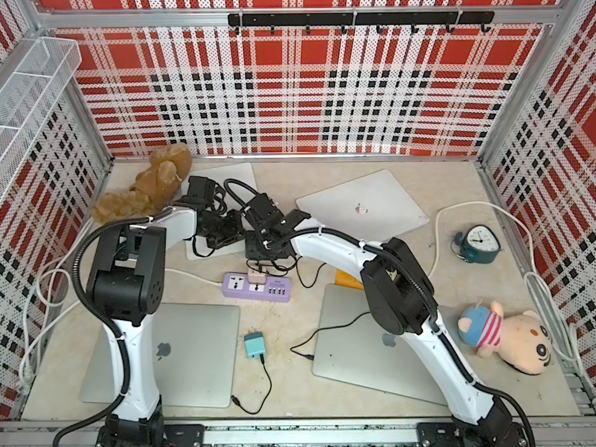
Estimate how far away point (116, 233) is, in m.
0.586
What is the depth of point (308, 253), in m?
0.728
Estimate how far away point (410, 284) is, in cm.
63.4
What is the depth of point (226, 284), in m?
0.944
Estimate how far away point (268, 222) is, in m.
0.817
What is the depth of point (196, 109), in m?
1.156
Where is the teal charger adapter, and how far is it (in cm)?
(255, 346), 85.3 cm
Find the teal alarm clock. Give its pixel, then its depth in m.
(479, 243), 0.986 m
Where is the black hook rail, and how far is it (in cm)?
(329, 17), 89.0 cm
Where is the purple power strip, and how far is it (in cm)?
(235, 284), 93.6 cm
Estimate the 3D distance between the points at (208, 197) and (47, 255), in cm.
43.9
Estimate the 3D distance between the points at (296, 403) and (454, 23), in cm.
88.9
